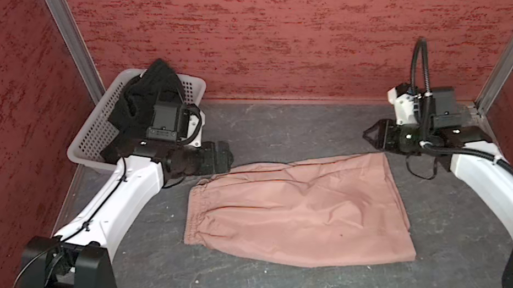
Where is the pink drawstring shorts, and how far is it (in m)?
(328, 211), 0.945 m
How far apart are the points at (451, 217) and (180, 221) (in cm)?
66.9
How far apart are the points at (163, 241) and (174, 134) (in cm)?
36.9
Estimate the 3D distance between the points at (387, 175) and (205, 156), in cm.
50.3
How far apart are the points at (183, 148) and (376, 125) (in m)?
0.401
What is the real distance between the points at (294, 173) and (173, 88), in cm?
42.3
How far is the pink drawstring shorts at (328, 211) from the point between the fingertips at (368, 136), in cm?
20.0
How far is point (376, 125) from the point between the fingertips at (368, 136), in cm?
7.3
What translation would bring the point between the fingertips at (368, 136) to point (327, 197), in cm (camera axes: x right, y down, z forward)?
-8.5, 14.8, 6.9
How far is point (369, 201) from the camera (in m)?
0.998
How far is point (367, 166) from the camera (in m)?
1.044
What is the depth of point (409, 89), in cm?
81.9
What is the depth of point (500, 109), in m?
1.204
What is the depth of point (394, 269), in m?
0.905
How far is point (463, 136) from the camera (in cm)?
65.2
